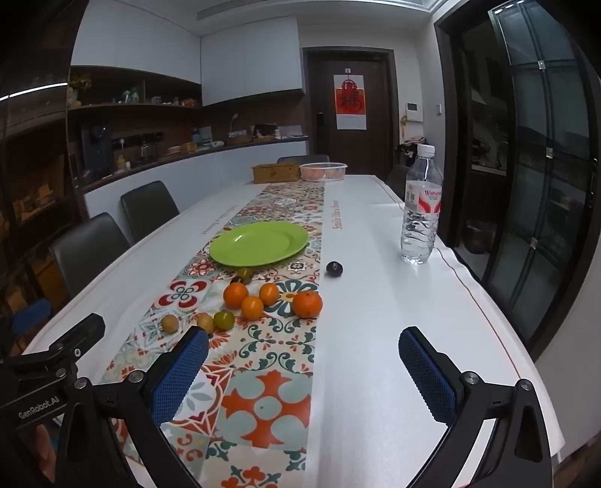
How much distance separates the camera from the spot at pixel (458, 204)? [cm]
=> 172 centimetres
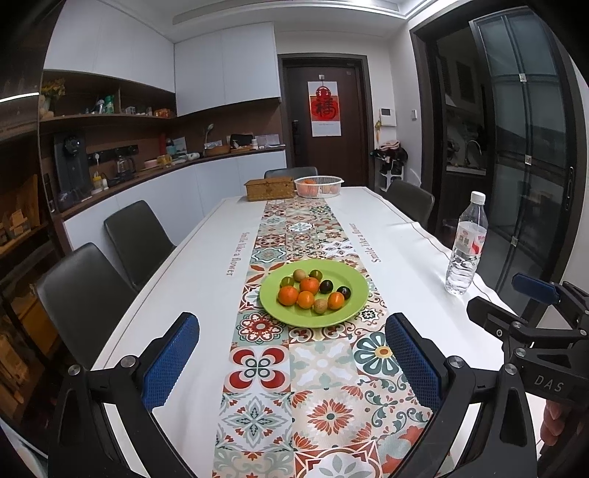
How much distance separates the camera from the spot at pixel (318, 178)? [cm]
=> 130 centimetres
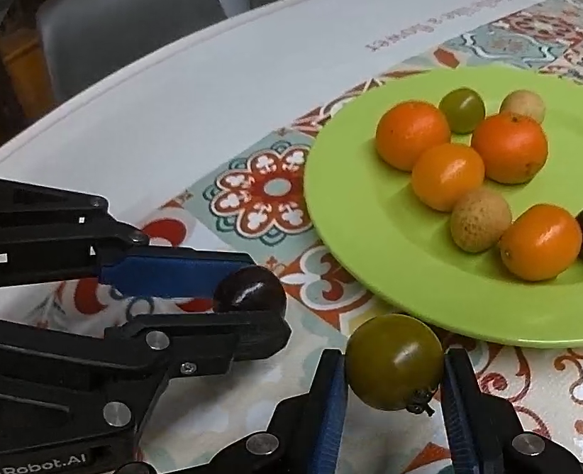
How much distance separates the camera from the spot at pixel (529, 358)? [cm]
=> 14 centimetres
